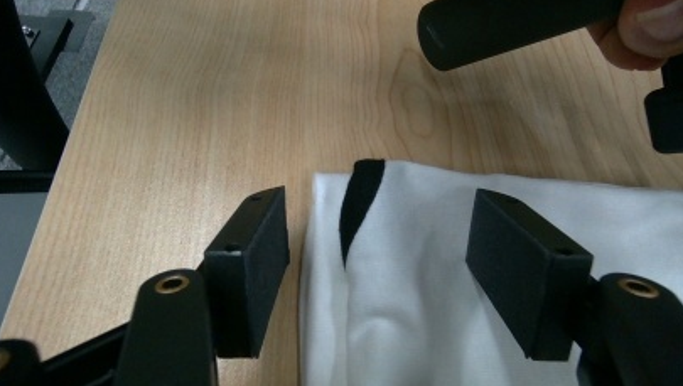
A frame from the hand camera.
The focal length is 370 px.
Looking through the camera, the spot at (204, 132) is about 5.2 in away.
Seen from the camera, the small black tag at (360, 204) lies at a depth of 4.4 in.
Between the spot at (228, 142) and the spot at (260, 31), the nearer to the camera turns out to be the spot at (228, 142).
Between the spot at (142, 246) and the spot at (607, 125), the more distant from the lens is the spot at (607, 125).
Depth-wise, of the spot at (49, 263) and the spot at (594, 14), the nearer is the spot at (594, 14).
